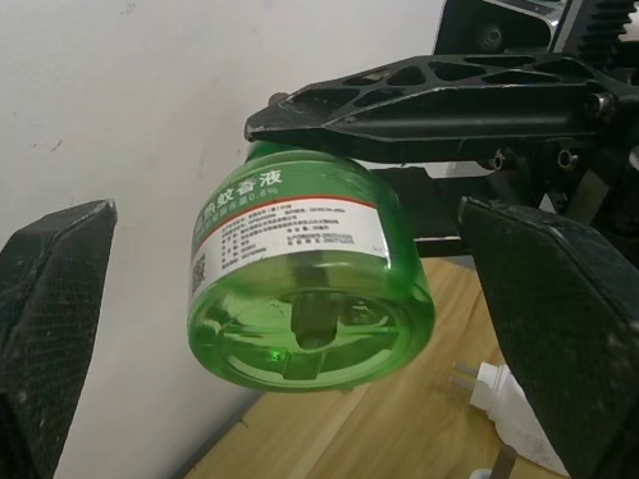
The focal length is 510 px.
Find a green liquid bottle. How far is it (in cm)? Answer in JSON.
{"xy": [305, 267], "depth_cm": 8.5}
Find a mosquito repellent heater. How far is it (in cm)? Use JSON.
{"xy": [503, 407], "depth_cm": 29.9}
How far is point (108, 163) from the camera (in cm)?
20.0
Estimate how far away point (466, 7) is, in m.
0.152
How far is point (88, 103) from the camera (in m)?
0.186
